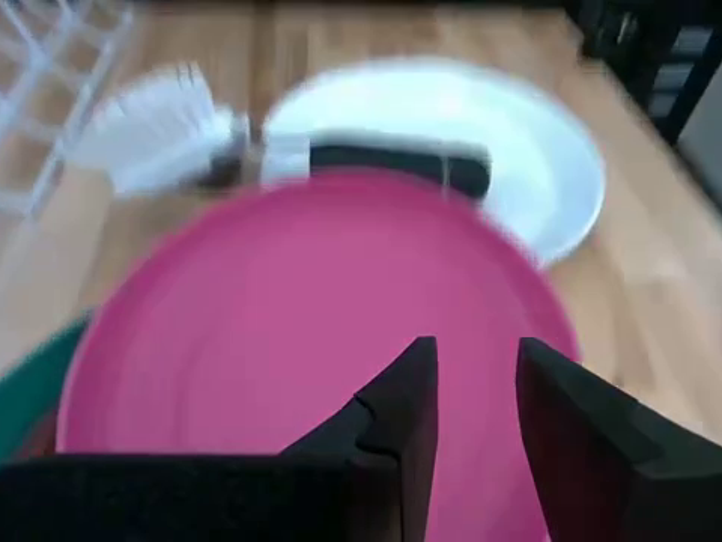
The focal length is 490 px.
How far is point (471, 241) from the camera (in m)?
0.229
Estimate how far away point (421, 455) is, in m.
0.074
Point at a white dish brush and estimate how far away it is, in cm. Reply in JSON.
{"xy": [154, 137], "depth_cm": 25.0}
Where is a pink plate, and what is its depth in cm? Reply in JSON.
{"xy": [342, 264], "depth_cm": 23.0}
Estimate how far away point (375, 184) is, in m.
0.234
